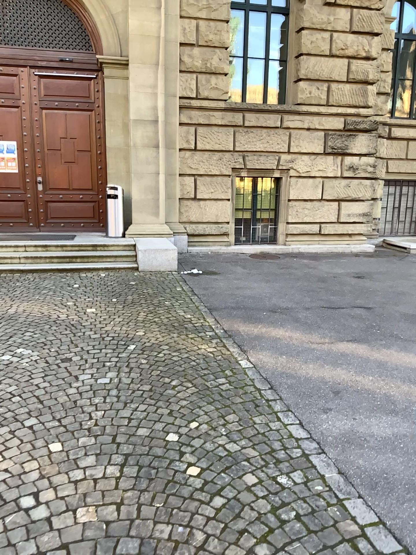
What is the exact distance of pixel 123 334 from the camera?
15.6 feet

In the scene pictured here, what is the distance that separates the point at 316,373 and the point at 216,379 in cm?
87

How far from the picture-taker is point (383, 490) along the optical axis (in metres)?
2.49

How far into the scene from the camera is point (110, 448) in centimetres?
282

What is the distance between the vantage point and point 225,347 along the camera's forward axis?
14.7ft

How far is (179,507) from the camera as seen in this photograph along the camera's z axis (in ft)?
7.66

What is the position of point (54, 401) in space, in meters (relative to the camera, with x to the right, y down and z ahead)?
(-1.12, 0.95, 3.38)

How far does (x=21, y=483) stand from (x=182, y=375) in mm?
1606

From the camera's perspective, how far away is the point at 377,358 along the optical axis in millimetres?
4273

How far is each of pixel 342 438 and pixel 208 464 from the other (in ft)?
3.00

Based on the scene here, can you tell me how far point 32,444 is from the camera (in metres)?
2.85

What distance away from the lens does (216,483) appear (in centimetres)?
252

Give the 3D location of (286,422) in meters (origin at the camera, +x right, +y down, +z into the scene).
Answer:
(0.54, 1.04, 3.15)

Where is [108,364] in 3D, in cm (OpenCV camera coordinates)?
(-86, 81, 403)

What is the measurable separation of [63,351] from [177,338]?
111 cm

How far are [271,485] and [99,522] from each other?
0.91m

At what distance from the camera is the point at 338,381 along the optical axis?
378 centimetres
